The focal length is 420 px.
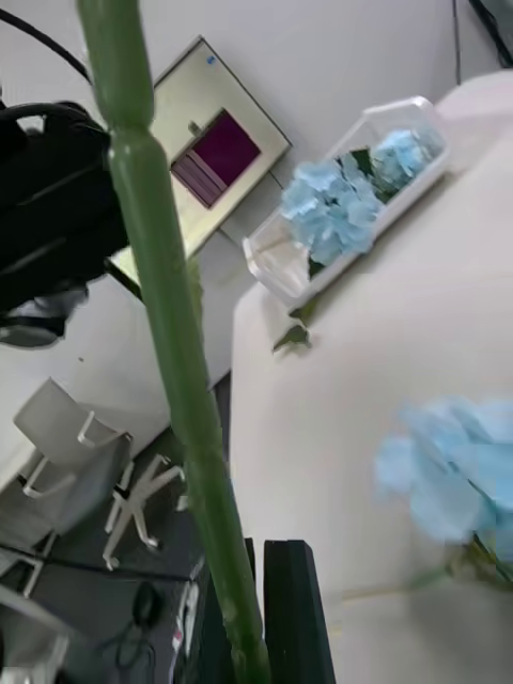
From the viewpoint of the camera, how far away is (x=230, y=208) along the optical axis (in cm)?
207.4

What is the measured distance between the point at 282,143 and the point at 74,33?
3.490ft

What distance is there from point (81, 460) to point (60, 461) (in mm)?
113

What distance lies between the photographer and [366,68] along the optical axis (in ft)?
6.717

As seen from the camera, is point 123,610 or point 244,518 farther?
point 123,610

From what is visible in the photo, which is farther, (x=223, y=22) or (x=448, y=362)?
(x=223, y=22)

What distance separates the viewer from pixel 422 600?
11.21 inches

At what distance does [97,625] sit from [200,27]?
2.967 meters

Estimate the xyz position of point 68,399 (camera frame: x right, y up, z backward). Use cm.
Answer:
(-102.6, -31.3, -235.8)

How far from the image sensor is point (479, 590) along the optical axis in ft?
0.863

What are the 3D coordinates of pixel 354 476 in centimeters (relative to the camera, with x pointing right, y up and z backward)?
(10.0, -12.8, -40.6)

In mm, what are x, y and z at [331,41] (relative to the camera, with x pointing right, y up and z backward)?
(385, 1447, -1986)

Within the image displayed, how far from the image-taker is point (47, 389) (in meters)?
2.334

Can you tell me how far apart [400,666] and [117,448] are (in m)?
2.237

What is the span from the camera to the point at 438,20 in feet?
6.435

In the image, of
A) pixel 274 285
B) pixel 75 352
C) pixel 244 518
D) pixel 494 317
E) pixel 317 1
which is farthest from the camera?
pixel 75 352

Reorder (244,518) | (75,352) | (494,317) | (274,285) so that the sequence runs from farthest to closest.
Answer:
(75,352) → (274,285) → (244,518) → (494,317)

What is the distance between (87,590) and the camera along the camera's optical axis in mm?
2467

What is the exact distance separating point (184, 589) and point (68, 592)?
1.362 meters

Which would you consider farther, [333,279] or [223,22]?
[223,22]

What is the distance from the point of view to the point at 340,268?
2.251 feet

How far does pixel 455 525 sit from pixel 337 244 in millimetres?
522

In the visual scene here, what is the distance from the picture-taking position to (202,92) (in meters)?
1.969
